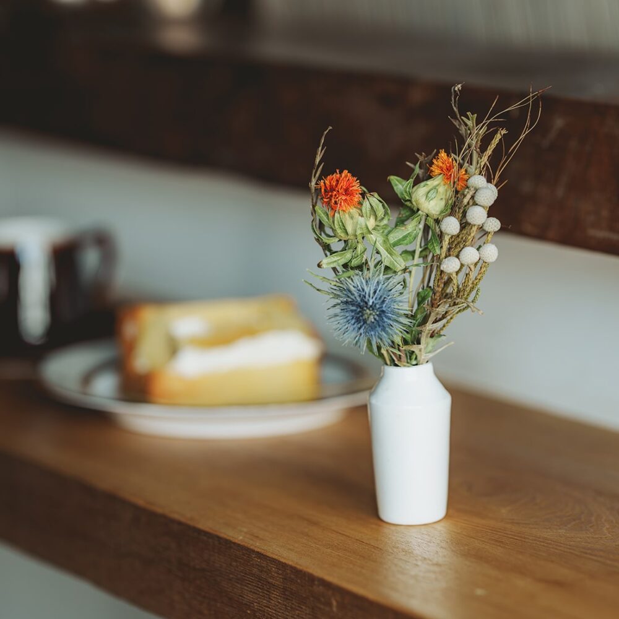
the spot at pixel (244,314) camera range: 1052 mm
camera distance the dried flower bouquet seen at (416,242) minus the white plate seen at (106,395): -205 mm
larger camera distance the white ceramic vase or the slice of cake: The slice of cake
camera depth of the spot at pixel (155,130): 1180 mm
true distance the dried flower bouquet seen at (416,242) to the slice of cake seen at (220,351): 241 mm
